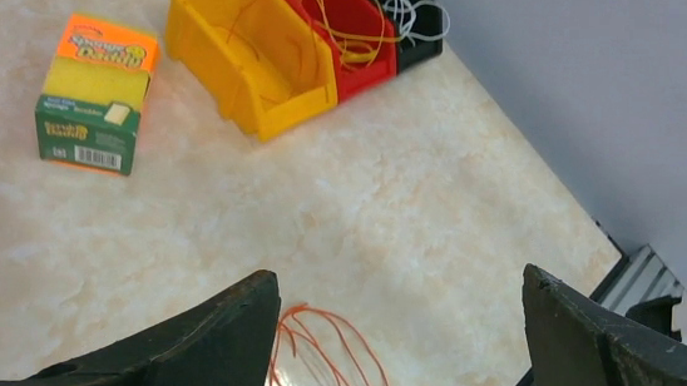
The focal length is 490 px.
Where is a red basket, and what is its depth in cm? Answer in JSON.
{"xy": [351, 10], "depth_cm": 63.9}
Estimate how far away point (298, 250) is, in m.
0.497
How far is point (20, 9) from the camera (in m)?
0.482
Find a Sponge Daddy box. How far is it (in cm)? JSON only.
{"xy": [89, 109], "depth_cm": 39.1}
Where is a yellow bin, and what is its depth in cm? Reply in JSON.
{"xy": [245, 41], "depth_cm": 59.8}
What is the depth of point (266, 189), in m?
0.513
